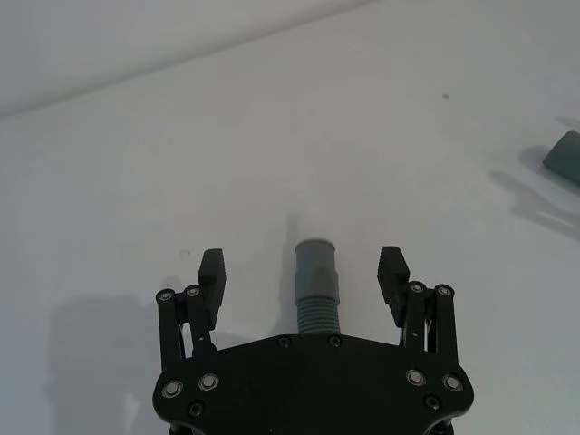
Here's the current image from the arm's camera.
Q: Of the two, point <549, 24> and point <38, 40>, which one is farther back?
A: Point <549, 24> is deeper.
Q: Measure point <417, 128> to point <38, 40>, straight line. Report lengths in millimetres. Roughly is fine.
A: It comes to 310 millimetres.
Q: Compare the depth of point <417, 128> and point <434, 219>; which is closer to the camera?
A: Point <434, 219> is closer to the camera.
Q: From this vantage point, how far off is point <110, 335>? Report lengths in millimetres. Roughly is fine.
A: The depth is 206 millimetres.
